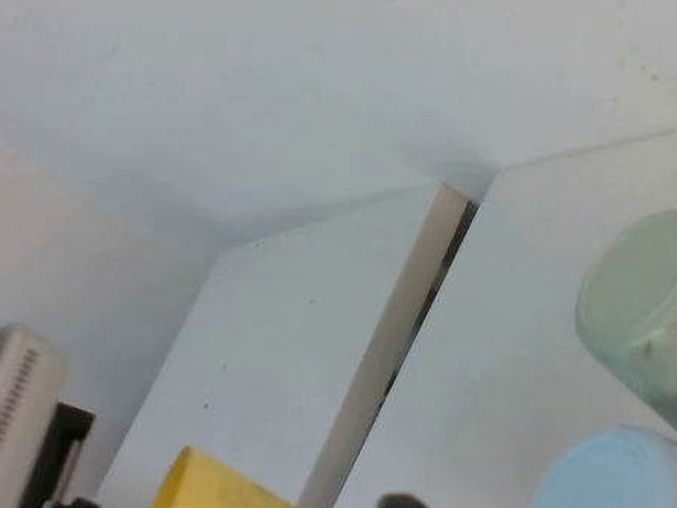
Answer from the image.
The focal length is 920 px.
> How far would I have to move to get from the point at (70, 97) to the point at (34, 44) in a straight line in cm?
10.0 centimeters
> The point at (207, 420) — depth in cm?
104.7 centimeters
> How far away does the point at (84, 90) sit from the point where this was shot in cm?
104.3 centimeters
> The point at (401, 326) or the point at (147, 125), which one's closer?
the point at (401, 326)
